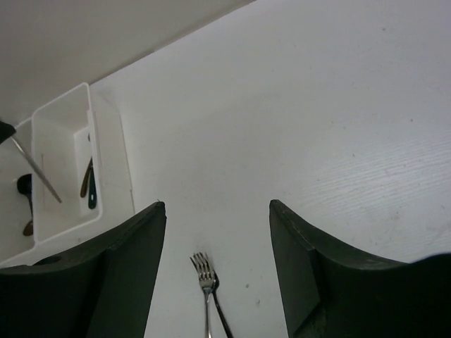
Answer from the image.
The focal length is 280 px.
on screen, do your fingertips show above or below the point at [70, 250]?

above

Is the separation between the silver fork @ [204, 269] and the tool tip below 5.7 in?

no

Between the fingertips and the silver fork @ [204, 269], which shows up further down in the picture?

the silver fork @ [204, 269]

